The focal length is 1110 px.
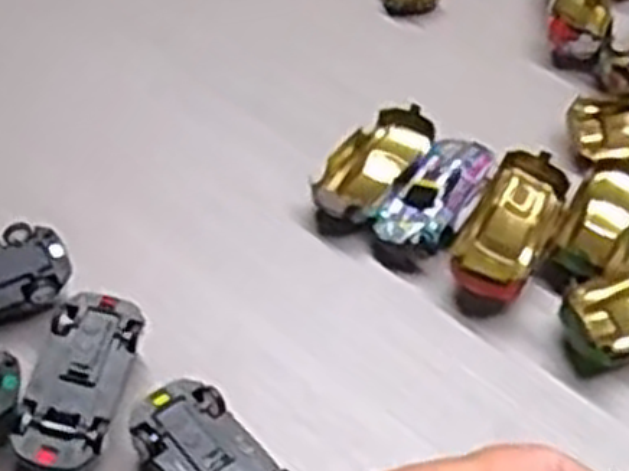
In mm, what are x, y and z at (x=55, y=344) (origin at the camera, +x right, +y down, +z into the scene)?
(-88, 37, 377)

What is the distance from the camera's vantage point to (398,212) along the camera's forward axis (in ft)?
1.398

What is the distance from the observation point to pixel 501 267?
0.403 m

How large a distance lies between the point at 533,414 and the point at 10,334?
0.184 metres

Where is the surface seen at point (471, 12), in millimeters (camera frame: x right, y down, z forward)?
(75, -108, 531)

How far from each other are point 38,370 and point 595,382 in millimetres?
193

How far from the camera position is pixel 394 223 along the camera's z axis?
423 mm

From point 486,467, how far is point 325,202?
17.2cm

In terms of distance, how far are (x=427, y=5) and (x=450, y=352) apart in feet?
0.651

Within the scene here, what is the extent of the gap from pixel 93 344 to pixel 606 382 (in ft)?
0.588

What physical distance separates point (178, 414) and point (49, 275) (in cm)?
7.8

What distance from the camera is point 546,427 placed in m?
0.387

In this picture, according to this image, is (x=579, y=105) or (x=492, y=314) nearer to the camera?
(x=492, y=314)

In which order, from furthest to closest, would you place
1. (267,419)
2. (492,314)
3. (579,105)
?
(579,105)
(492,314)
(267,419)

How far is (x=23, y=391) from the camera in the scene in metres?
0.366

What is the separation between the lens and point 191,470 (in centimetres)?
34.8

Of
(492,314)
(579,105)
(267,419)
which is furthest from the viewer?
(579,105)

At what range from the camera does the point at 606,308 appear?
40.0cm

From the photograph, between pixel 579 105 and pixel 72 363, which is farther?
pixel 579 105

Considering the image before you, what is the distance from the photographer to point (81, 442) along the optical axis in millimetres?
357

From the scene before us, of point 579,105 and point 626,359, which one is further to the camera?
point 579,105

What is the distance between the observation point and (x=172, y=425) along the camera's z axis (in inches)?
14.07

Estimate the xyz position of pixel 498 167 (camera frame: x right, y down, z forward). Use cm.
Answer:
(7.2, -2.7, 43.8)
